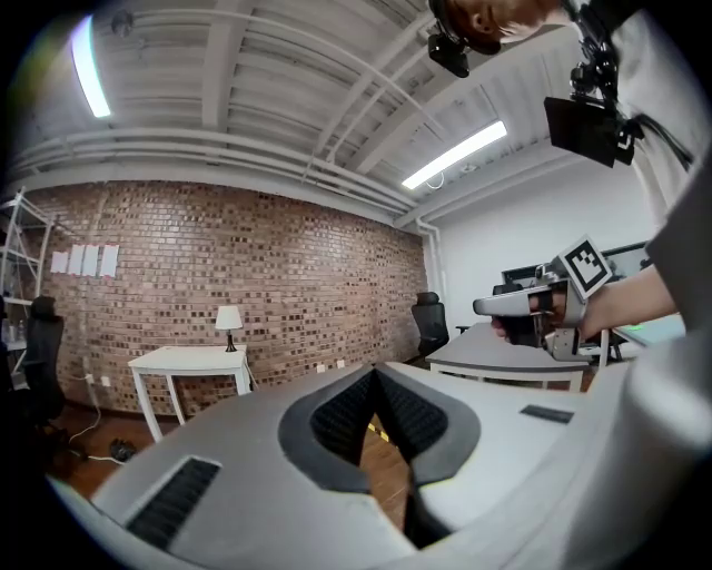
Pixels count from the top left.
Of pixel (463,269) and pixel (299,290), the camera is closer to pixel (299,290).
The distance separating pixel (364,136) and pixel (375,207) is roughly 1.11 m.
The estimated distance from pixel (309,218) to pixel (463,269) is 2.45 m.
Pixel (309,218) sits 1.87 m from the camera.
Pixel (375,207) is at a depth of 2.55 m.
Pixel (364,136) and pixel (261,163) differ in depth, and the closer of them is pixel (261,163).
